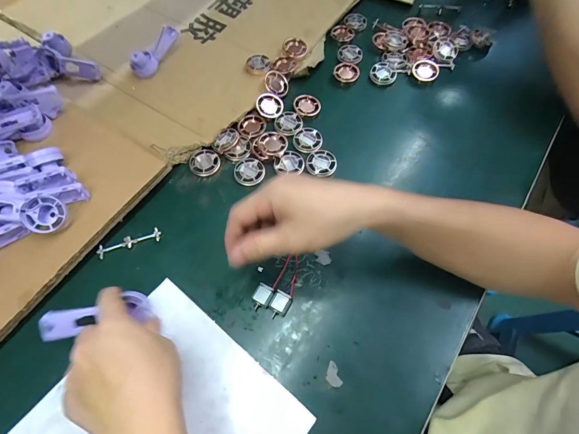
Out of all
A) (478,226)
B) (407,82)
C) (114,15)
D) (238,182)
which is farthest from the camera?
(114,15)

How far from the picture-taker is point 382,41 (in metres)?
0.521

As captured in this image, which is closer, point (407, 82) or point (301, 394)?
point (301, 394)

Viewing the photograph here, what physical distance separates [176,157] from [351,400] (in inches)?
13.97

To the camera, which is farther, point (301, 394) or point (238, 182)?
point (238, 182)

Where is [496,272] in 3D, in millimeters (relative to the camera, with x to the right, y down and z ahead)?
(197, 53, 307)

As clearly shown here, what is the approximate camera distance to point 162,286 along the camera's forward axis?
0.358 metres

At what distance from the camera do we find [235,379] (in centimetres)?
31.8

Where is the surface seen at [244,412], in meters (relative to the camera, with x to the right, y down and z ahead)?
(-0.042, 0.185, 0.306)

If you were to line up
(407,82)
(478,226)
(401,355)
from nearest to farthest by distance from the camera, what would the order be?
(478,226) < (401,355) < (407,82)

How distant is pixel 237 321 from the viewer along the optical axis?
0.343 meters

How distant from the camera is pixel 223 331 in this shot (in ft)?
1.106

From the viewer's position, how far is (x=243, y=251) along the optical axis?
279 millimetres

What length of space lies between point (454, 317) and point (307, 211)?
0.210m

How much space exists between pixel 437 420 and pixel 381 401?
93mm

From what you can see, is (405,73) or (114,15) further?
(114,15)

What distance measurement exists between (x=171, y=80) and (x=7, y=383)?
42.8 cm

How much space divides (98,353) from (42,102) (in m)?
0.362

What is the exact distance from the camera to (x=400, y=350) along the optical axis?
328mm

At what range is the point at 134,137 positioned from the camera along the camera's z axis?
43.5 centimetres

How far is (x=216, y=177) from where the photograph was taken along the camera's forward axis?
42.5 cm

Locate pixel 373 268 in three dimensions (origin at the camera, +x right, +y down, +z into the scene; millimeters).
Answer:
(98, 60, 377)

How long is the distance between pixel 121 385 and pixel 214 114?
0.359 metres
